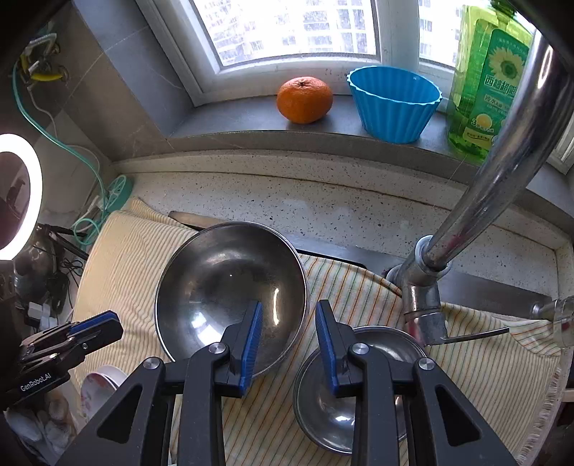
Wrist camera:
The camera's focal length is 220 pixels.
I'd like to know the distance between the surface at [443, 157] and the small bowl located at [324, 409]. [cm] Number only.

29.9

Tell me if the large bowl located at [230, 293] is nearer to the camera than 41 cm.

yes

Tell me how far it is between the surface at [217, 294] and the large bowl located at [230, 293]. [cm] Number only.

1.3

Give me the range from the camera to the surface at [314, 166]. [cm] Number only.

29.7

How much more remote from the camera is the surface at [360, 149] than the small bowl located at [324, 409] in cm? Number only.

10.9

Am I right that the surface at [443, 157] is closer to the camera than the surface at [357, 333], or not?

no

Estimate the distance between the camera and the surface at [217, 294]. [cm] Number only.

20.8

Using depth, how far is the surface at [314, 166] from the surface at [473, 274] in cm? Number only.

27.0

